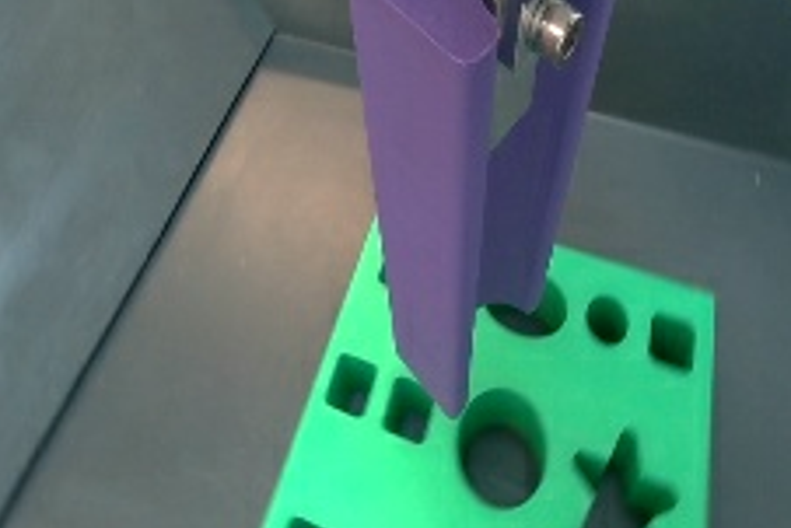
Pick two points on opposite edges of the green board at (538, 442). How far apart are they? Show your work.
Actual span ≈ 23.5 cm
Opposite edges: (298, 435), (707, 448)
Span in the image = √((707 - 298)² + (448 - 435)²) = 409 px
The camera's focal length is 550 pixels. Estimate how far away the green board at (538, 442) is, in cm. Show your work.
Depth = focal length · actual span / span in the image = 550 · 23.5 / 409 = 31.6 cm
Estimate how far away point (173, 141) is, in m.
0.48
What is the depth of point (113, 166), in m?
0.44
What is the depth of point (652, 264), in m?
0.41
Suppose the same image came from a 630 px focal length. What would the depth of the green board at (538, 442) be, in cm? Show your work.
Depth = focal length · actual span / span in the image = 630 · 23.5 / 409 = 36.2 cm
